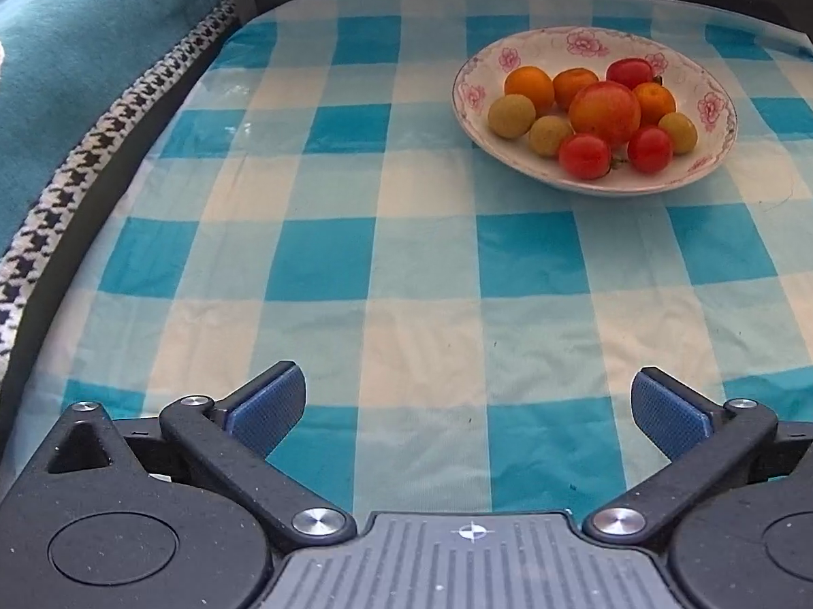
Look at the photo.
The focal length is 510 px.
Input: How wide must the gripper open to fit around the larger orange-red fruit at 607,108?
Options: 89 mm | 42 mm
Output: 42 mm
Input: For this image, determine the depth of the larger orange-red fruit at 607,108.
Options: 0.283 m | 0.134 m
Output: 0.283 m
